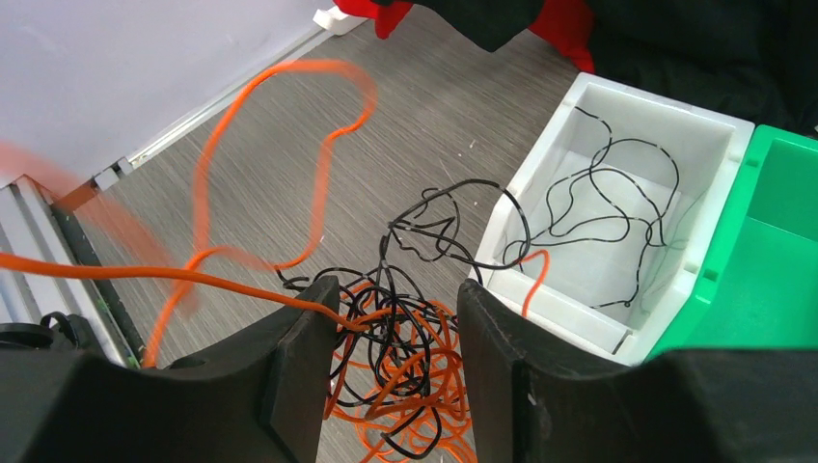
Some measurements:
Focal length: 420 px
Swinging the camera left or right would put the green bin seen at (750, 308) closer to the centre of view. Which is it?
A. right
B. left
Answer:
A. right
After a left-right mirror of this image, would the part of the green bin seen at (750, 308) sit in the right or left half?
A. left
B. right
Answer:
A. left
